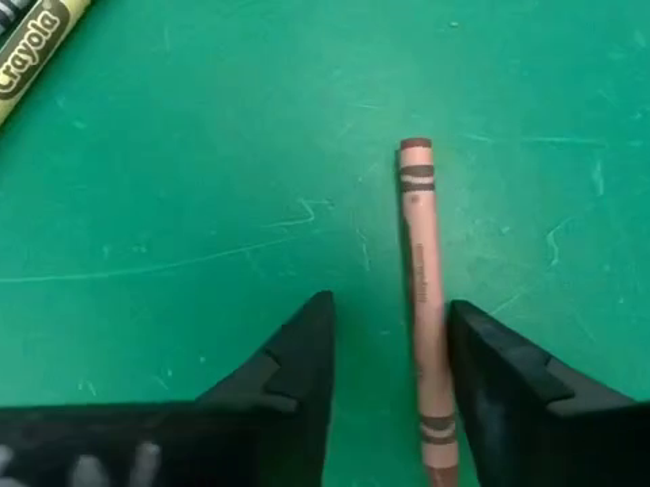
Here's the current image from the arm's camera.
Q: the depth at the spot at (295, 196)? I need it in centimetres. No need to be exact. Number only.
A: 11
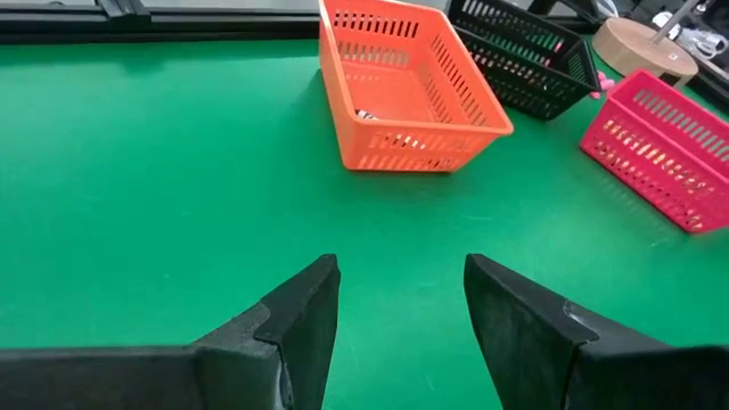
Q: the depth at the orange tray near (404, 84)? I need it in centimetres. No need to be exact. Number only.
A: 33
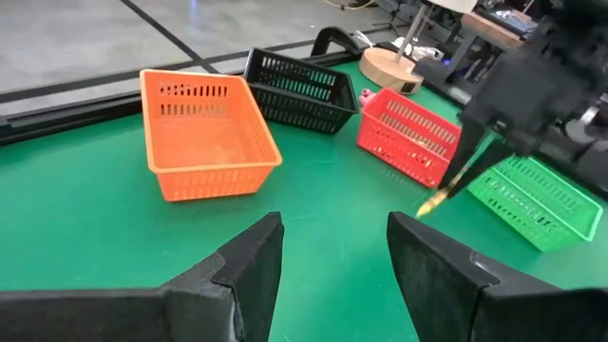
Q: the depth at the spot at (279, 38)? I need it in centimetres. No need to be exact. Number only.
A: 230
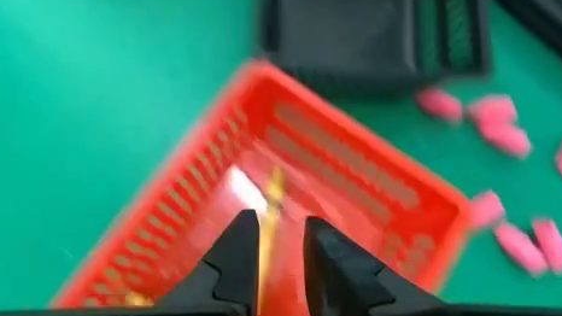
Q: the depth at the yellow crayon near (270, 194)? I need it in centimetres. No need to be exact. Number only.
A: 21
